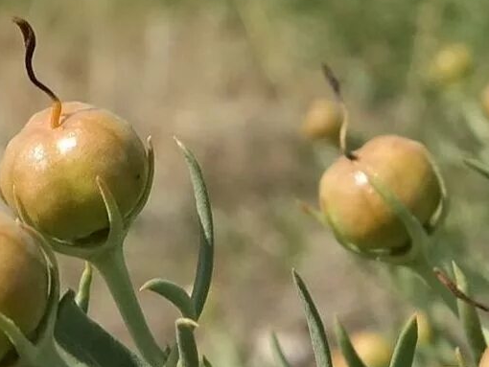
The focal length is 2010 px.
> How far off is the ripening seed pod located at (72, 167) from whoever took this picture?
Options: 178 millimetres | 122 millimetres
122 millimetres
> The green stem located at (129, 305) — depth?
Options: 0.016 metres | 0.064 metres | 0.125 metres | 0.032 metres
0.125 metres
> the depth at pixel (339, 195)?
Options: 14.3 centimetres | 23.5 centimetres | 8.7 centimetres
14.3 centimetres
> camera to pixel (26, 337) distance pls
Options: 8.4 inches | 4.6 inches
4.6 inches
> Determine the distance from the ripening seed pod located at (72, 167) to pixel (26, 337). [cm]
1.1 centimetres.
